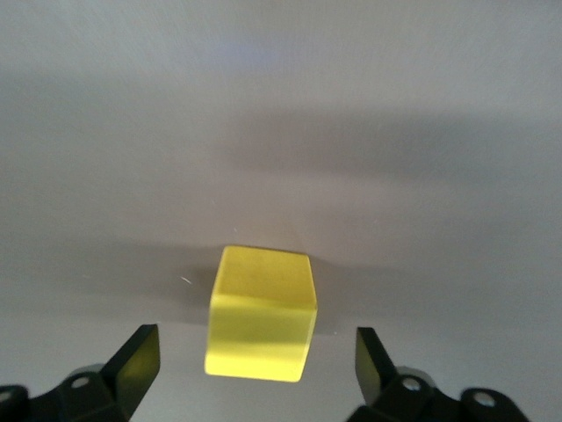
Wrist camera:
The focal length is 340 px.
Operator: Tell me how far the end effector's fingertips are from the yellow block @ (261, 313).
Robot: 0.6in
